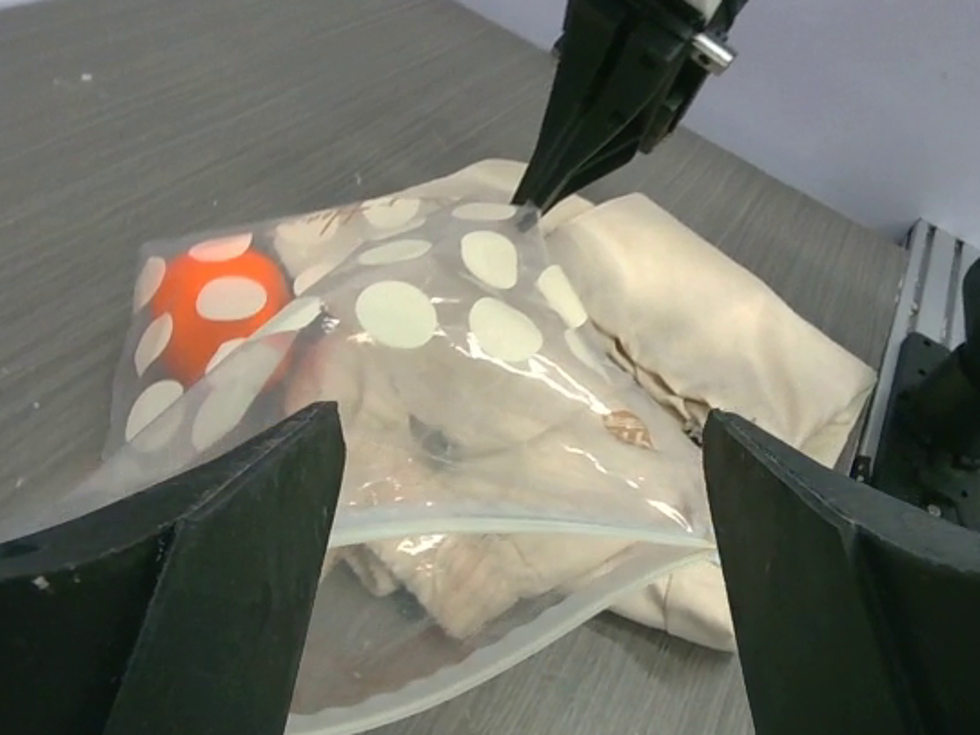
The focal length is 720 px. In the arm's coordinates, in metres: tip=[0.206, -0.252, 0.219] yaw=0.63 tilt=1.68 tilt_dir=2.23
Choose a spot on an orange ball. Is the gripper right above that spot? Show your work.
Orange ball: pixel (218, 291)
Going straight down, the gripper lands at: (400, 731)
Offset right in the picture ≈ -0.110 m
Offset up in the picture ≈ 0.142 m
Picture right, in the arm's axes = (cos(yaw), sin(yaw)) = (cos(0.63), sin(0.63)) = (0.808, 0.589)
Picture up, in the arm's axes = (-sin(yaw), cos(yaw)) = (-0.589, 0.808)
Move = offset right * picture right + offset up * picture up = -0.110 * (0.808, 0.589) + 0.142 * (-0.589, 0.808) = (-0.173, 0.050) m
Target = tip + move = (0.206, -0.252) + (-0.173, 0.050) = (0.033, -0.202) m
Distance to move = sqrt((-0.173)^2 + 0.050^2) = 0.180 m
Lined up (within 0.02 m)? 0.180 >= 0.02, so no
